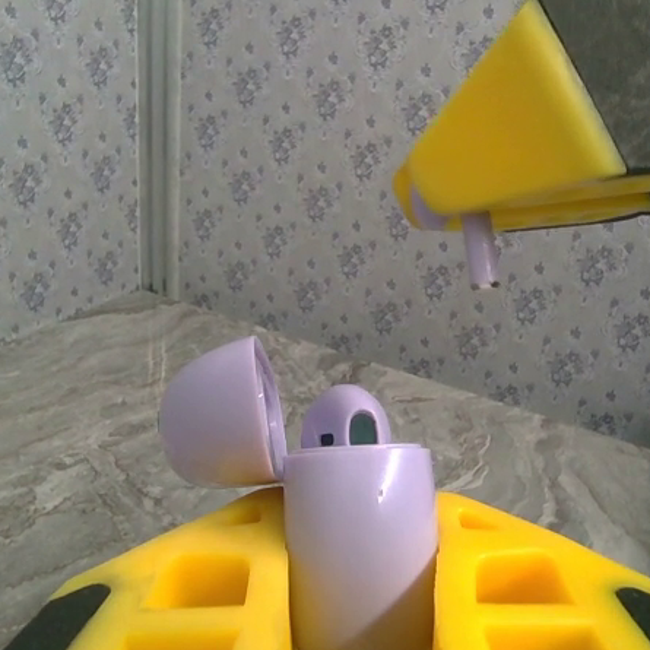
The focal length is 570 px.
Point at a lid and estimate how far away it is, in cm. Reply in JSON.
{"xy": [221, 414], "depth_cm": 8.0}
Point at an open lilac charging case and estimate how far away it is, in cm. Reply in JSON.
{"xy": [360, 539], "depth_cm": 6.3}
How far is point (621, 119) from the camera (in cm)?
9.2
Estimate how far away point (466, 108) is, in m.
0.100
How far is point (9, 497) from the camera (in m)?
0.429
